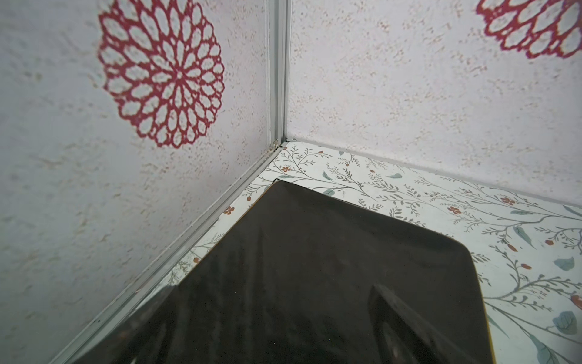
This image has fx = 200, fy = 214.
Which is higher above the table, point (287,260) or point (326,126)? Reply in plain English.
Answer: It's point (287,260).
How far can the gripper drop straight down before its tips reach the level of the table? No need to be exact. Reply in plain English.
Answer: I'd estimate 12 centimeters.
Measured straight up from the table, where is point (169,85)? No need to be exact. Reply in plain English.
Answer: It's 15 centimeters up.
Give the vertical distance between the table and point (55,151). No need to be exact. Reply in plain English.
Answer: Its height is 13 centimeters.
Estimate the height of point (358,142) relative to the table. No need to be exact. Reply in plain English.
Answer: Its height is 0 centimeters.
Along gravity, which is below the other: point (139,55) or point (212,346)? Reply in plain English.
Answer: Point (212,346) is lower.
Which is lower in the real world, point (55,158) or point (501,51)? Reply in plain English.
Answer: It's point (55,158).
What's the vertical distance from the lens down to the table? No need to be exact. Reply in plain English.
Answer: The camera is at 22 centimeters.
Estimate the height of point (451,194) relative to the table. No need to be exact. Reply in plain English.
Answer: Its height is 0 centimeters.
